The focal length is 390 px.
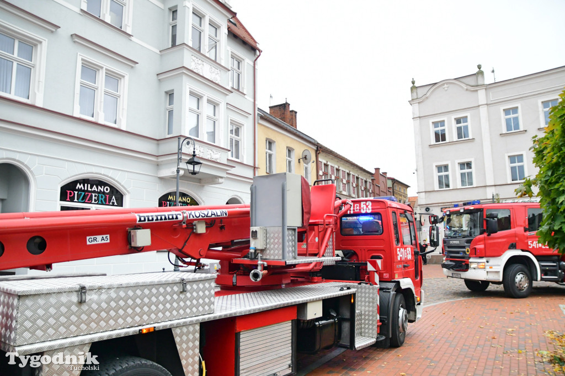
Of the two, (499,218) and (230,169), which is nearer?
(499,218)

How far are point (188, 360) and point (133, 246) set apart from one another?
4.37 feet

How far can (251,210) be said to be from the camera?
5.14m

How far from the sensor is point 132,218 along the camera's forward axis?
4.06m

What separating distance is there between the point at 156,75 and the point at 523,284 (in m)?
14.5

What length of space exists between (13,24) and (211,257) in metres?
9.34

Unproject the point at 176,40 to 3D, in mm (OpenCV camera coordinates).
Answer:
(-3955, -5496, 14625)

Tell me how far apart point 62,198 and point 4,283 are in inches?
347

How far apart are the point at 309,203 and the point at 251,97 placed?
14807 millimetres

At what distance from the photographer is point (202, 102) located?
49.4 ft

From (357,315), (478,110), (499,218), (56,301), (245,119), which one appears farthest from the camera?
(478,110)

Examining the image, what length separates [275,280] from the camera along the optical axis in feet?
18.2

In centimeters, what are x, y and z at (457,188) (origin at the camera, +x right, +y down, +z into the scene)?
(1218, 2, 2739)

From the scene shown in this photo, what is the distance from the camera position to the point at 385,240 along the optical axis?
7.16 meters

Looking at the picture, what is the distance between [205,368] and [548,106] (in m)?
28.6

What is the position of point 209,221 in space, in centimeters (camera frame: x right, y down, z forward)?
(-92, 42, 498)

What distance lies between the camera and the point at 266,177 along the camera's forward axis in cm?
509

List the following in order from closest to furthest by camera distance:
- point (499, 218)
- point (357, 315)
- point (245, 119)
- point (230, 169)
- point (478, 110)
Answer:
1. point (357, 315)
2. point (499, 218)
3. point (230, 169)
4. point (245, 119)
5. point (478, 110)

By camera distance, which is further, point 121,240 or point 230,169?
point 230,169

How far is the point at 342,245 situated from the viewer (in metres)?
7.48

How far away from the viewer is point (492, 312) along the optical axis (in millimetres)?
10562

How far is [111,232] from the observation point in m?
3.98

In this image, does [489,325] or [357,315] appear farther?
[489,325]
